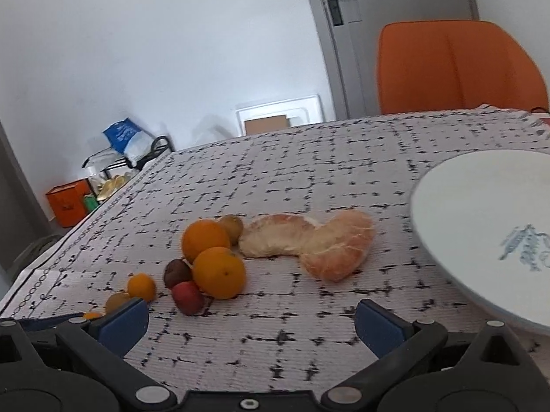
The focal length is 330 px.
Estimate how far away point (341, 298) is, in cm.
20.3
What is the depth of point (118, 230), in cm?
37.1
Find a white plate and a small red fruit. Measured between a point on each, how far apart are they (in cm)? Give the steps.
White plate: pixel (503, 219), depth ≈ 20.1 cm
Small red fruit: pixel (187, 298), depth ≈ 22.2 cm
Difference in the image plane ≈ 25.0 cm
Depth difference = 22.2 − 20.1 = 2.1 cm
Total distance = √(difference in the image plane² + depth difference²) = √(25.0² + 2.1²) = 25.1 cm
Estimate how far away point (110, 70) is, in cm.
176.9
